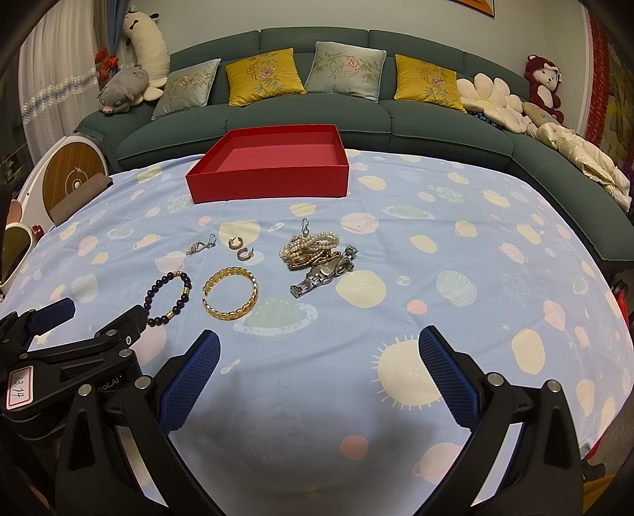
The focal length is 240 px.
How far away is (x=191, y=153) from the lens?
0.95 metres

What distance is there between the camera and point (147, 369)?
160 millimetres

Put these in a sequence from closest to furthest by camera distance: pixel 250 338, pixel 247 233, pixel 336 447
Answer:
pixel 336 447
pixel 250 338
pixel 247 233

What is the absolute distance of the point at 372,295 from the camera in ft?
0.73

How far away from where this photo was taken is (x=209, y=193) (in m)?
0.33

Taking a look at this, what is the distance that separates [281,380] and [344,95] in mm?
1330

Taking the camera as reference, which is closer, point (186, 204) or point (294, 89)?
point (186, 204)

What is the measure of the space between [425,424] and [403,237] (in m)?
0.21

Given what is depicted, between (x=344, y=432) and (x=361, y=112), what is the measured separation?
3.483 ft

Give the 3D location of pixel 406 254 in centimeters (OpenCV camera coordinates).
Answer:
(10.0, -0.4, 26.1)

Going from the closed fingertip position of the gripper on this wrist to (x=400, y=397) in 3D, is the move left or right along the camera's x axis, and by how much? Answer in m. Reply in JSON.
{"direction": "right", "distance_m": 0.061}

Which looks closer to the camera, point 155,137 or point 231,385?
point 231,385

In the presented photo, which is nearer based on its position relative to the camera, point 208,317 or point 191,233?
point 208,317

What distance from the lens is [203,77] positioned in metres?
1.04

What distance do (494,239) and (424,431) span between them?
275mm

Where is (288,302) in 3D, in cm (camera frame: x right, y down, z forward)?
(-2.6, 4.1, 21.9)

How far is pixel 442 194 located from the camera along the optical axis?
36.1 centimetres

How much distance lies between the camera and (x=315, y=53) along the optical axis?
109.3 cm

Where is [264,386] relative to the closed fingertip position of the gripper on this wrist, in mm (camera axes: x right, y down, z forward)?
(-40, 60, 33)

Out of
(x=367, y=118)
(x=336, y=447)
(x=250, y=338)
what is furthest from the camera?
(x=367, y=118)

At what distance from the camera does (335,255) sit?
25.1 cm

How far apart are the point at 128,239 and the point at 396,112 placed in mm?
1075

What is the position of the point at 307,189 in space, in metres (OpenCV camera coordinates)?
(-0.014, -0.096, 0.334)

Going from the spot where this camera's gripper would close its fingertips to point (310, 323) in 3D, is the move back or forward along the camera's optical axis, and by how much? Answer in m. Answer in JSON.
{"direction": "forward", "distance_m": 0.074}

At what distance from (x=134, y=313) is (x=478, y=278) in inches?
12.64

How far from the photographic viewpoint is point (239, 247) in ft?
0.89

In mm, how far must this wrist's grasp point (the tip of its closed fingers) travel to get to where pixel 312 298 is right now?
92
